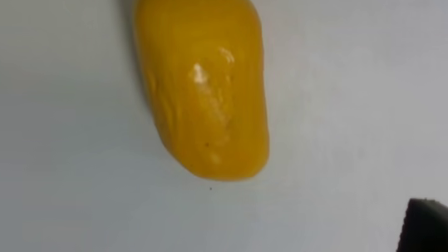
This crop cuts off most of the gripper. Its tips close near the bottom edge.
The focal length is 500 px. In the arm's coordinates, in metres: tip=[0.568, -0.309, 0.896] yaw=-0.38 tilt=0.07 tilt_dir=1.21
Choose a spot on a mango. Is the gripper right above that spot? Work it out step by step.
Mango: at (203, 68)
Going straight down, the gripper lands at: (189, 100)
Gap right in the picture: about 0.006 m
Gap up in the picture: about 0.014 m
Picture right, in the arm's axes = (cos(yaw), sin(yaw)) = (cos(-0.38), sin(-0.38)) = (0.929, -0.371)
Picture up, in the arm's axes = (-sin(yaw), cos(yaw)) = (0.371, 0.929)
Move = gap right * picture right + gap up * picture up = 0.006 * (0.929, -0.371) + 0.014 * (0.371, 0.929) = (0.011, 0.011) m
New position = tip + move = (0.568, -0.309) + (0.011, 0.011) = (0.579, -0.298) m
Length of the move = sqrt(0.011^2 + 0.011^2) = 0.016 m
Lined up (within 0.02 m)? 0.016 < 0.02, so yes
